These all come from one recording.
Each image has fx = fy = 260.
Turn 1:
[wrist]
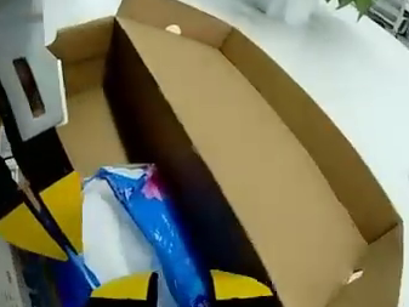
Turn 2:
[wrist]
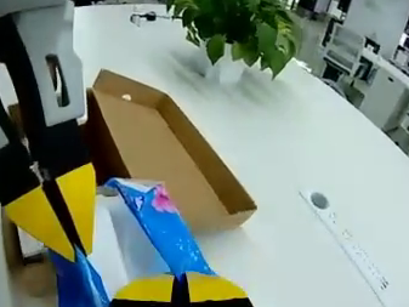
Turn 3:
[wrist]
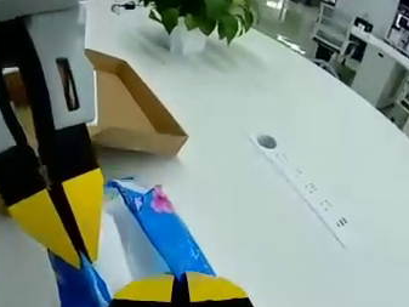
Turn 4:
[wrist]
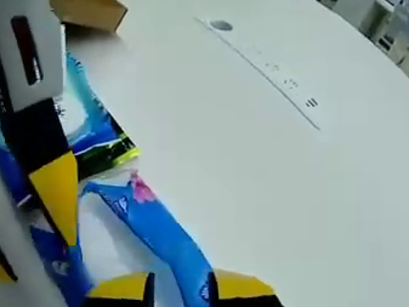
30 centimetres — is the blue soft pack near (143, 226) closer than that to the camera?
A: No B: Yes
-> B
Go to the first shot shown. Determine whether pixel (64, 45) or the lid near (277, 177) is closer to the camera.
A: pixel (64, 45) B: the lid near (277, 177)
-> B
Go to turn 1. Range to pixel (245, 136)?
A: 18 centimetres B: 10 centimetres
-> A
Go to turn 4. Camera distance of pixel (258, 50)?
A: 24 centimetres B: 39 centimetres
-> B
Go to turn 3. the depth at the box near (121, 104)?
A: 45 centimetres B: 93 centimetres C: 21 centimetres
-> A
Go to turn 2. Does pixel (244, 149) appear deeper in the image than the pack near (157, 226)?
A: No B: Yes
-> B
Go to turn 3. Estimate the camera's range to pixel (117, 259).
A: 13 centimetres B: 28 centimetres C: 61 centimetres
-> A
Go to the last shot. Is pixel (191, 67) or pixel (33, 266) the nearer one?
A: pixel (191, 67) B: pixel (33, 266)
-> B
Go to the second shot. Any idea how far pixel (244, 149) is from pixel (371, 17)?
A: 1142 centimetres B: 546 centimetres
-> B
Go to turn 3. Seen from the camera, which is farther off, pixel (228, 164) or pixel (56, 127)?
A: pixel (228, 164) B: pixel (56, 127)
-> A
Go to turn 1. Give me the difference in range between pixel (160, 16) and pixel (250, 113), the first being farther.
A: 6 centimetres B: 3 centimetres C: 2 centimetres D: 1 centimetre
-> B
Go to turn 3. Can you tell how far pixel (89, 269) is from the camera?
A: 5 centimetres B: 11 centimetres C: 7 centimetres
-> B
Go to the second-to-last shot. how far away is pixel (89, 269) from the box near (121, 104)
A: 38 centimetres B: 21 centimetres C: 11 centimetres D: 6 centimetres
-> A
